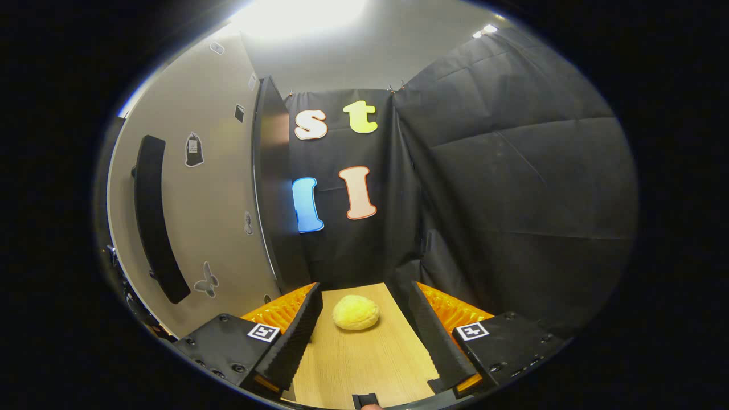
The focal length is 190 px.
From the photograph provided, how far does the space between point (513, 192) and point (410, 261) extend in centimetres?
71.3

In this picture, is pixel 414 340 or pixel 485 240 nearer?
pixel 414 340

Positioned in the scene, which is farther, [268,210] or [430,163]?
[430,163]

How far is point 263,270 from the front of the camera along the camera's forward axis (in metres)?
0.320

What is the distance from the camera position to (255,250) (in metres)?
0.307

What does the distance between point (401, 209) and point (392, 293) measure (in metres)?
0.568

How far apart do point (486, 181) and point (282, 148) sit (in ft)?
2.282

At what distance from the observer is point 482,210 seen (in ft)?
1.791

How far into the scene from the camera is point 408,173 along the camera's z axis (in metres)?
0.969

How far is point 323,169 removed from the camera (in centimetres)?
93.1

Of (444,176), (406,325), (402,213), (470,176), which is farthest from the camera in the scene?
(402,213)

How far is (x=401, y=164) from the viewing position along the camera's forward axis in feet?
3.280

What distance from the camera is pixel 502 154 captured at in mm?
433

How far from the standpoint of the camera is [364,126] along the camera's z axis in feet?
3.235

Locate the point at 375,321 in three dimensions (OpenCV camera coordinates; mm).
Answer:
(30, 413, 486)

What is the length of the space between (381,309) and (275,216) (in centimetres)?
52.7

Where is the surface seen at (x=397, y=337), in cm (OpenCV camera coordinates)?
(9.6, 43.6, 40.8)

